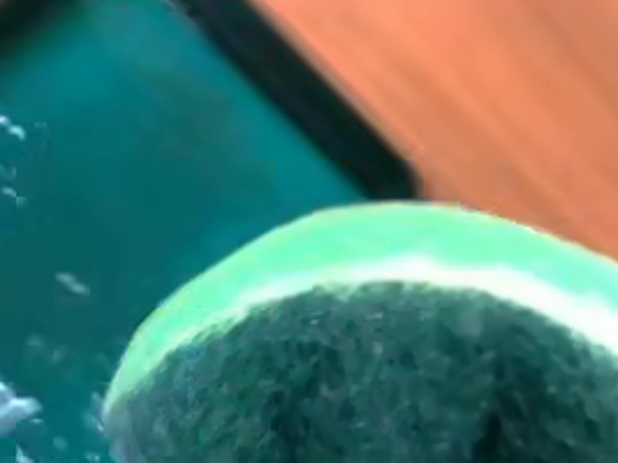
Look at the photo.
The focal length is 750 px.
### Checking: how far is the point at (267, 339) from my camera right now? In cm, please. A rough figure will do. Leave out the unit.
7

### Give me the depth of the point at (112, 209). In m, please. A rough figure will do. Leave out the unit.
0.32

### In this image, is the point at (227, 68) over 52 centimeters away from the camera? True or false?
False.

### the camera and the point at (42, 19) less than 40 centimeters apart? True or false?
True.

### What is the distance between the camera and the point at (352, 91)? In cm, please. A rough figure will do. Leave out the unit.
37

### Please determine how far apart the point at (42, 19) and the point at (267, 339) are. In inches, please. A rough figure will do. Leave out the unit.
12

